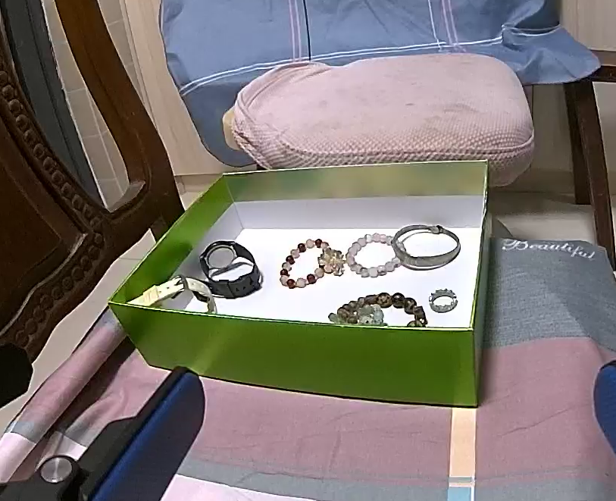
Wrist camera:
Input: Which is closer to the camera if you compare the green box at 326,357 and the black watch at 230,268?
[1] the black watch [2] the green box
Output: [2] the green box
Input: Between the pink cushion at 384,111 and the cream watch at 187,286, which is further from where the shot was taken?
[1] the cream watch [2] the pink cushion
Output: [2] the pink cushion
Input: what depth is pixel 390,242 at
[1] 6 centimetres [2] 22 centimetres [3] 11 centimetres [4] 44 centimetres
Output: [4] 44 centimetres
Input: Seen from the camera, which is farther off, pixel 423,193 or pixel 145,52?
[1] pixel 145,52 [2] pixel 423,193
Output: [1] pixel 145,52
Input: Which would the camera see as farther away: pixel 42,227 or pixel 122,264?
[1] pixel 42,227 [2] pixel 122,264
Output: [2] pixel 122,264
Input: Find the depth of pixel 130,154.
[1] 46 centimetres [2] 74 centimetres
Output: [1] 46 centimetres
